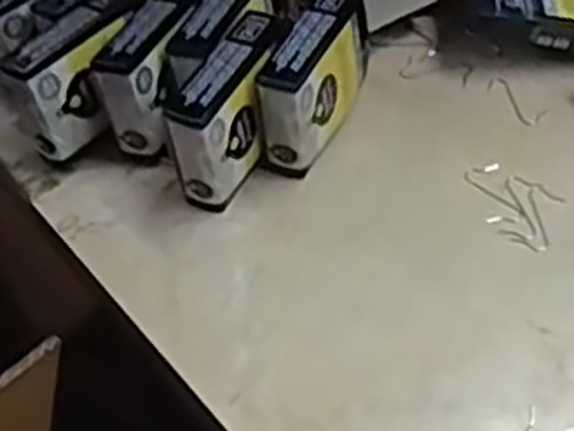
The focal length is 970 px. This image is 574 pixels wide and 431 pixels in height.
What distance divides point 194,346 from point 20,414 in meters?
0.105

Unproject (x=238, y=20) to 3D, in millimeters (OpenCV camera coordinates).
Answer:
(-22, -86, 429)

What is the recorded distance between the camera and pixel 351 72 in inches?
17.41

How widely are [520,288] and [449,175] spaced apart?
67 millimetres

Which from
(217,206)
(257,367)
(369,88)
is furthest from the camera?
(369,88)

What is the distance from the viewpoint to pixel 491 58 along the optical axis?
479 mm

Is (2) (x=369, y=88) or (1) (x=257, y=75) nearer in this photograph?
(1) (x=257, y=75)

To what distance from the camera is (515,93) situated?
0.463 metres

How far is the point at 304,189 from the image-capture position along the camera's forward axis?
1.423 ft

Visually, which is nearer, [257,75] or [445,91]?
[257,75]

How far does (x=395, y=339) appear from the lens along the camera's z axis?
37.9 centimetres

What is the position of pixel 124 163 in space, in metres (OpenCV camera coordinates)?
(-0.075, -0.024, 0.456)

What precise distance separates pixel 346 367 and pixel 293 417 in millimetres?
29

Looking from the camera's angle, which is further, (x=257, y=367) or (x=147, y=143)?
(x=147, y=143)

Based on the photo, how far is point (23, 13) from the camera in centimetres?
45.6

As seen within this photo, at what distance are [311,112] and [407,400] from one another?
13.2 centimetres

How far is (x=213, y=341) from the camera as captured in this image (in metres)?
0.385

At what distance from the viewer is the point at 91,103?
44.2 cm

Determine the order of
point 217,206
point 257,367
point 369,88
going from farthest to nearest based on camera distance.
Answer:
1. point 369,88
2. point 217,206
3. point 257,367

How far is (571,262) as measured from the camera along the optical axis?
0.395 metres

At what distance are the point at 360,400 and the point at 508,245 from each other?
0.095m

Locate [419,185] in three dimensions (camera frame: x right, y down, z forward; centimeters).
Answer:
(5.9, -1.3, 42.8)

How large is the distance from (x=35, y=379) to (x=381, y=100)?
204 millimetres
